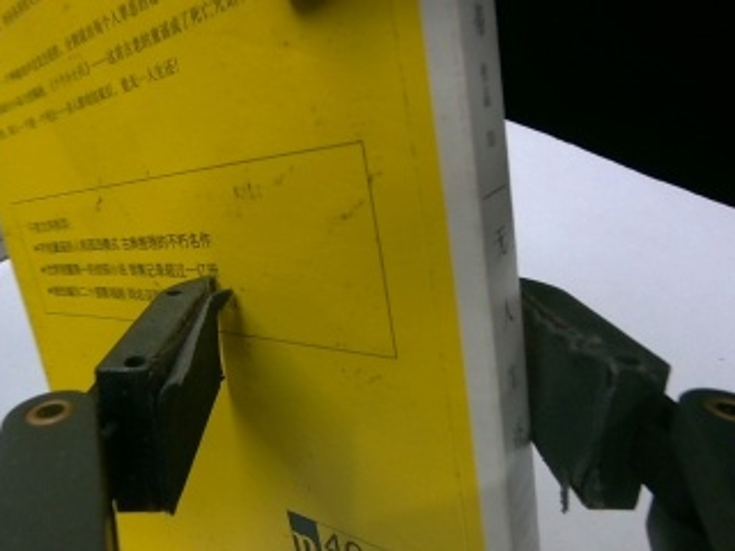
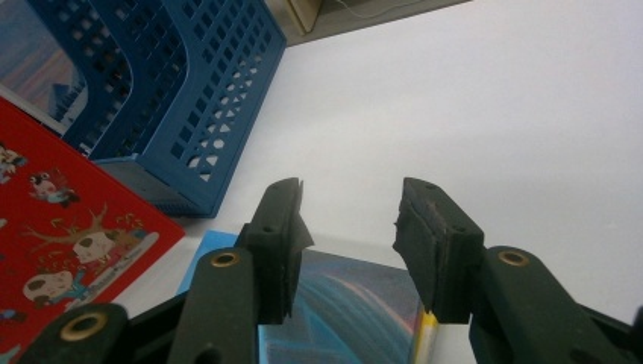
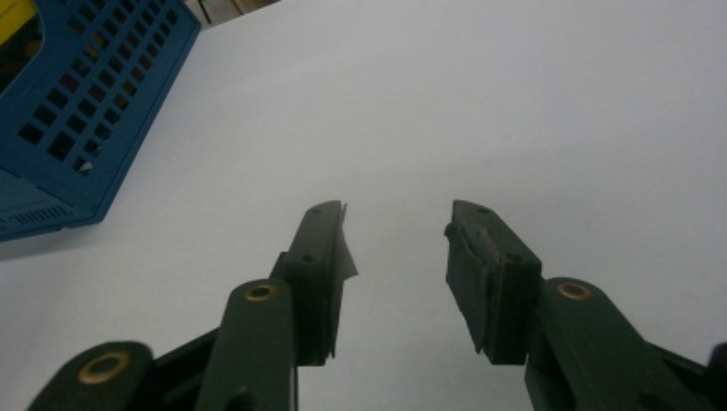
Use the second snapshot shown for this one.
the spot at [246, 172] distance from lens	0.328m
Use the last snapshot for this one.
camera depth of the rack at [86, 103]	0.286m
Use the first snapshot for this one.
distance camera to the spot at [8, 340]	0.263m
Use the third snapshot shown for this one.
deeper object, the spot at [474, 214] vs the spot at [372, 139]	The spot at [372, 139]
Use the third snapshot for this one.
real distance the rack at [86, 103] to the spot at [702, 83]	0.386m
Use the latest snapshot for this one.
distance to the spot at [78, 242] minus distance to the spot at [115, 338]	0.066m
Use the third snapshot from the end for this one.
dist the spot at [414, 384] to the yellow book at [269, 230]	0.035m
